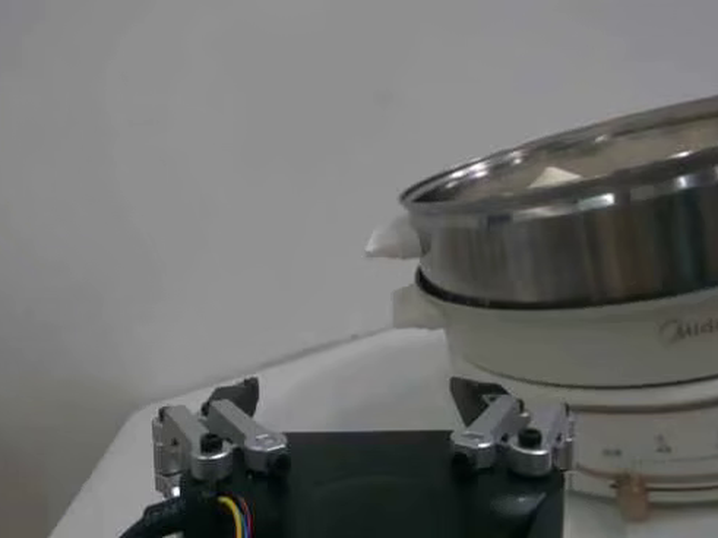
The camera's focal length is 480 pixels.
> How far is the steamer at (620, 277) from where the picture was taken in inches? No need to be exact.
10 inches
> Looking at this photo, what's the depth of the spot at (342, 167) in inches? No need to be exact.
27 inches
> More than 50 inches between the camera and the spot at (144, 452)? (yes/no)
No
